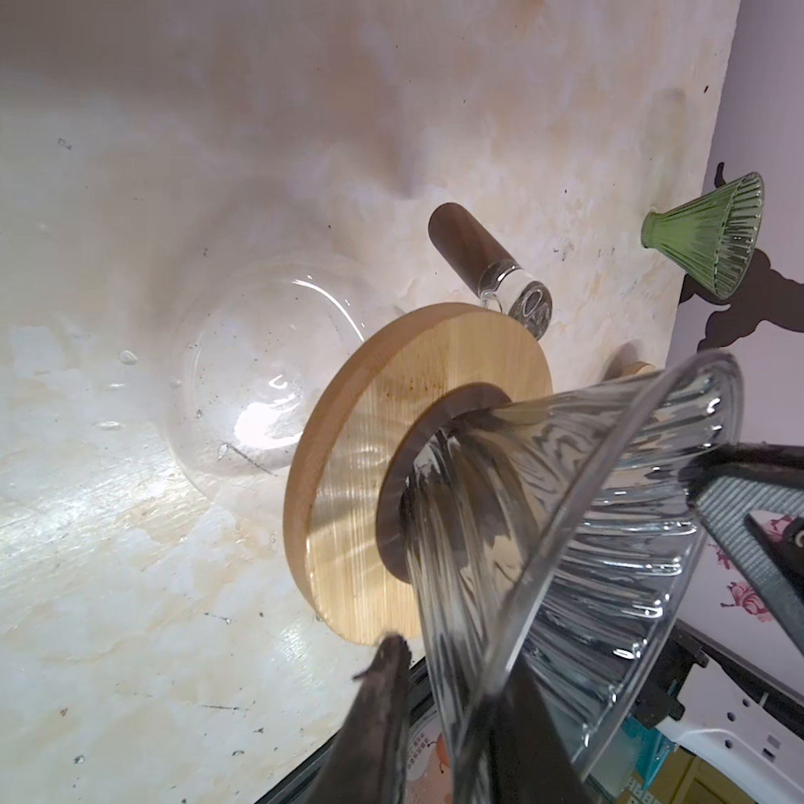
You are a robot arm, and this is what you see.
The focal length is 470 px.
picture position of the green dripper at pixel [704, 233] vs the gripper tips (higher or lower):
higher
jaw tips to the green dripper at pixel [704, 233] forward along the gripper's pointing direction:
33.7 cm
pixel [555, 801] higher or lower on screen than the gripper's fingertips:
lower
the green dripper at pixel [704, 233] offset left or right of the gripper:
21.8 cm to the right
